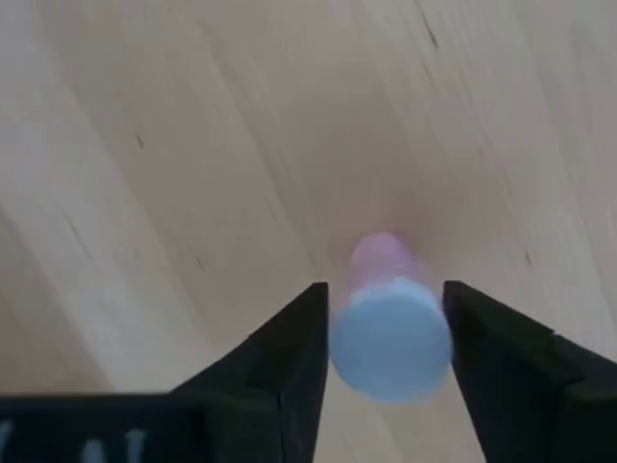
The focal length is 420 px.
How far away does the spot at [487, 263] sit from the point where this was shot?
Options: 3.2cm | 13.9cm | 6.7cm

13.9cm

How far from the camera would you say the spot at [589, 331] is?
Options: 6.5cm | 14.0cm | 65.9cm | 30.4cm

14.0cm

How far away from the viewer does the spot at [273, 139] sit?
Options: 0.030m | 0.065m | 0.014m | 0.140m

0.140m

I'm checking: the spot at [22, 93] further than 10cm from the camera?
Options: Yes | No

Yes

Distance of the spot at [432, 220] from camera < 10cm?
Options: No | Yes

No

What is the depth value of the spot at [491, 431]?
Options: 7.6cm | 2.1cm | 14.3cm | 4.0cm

7.6cm

